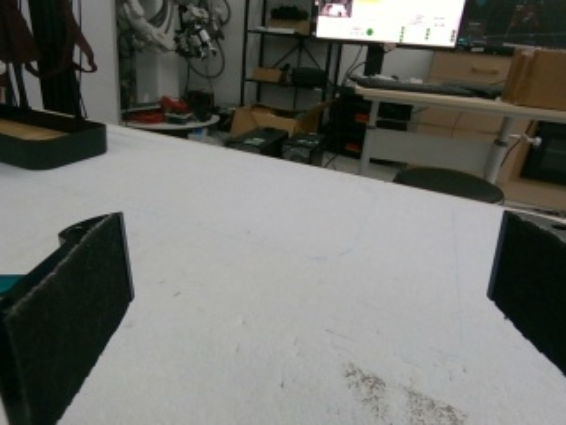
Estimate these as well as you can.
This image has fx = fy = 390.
Estimate depth: the point at 243,30. In m, please. Leave out the unit.
Answer: 3.21
Distance, the point at 421,172 to the point at 115,388 (m)? Leave out the unit.
Answer: 1.24
what is distance of the point at 115,388 to the camera
In m, please. Leave out the unit.
Answer: 0.15
How far from the camera would you say the point at 99,78 is (m)? Leave out the unit.
Answer: 2.28
